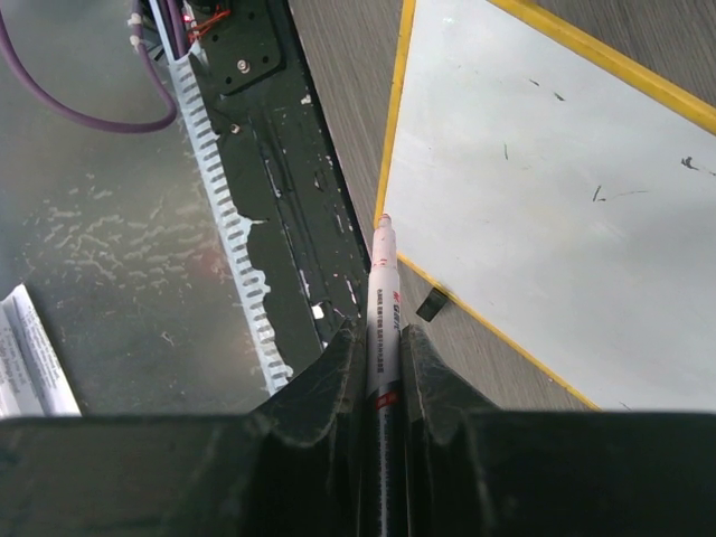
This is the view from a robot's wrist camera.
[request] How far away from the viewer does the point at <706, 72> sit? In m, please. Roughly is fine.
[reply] Approximately 0.29 m
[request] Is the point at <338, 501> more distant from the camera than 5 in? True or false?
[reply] False
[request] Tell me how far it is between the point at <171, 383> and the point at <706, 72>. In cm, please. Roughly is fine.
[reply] Approximately 51 cm
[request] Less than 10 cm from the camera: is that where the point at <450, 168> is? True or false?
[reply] False
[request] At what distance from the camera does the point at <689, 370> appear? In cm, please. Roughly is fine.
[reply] Approximately 23 cm
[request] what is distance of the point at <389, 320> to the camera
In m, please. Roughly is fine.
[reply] Approximately 0.14 m
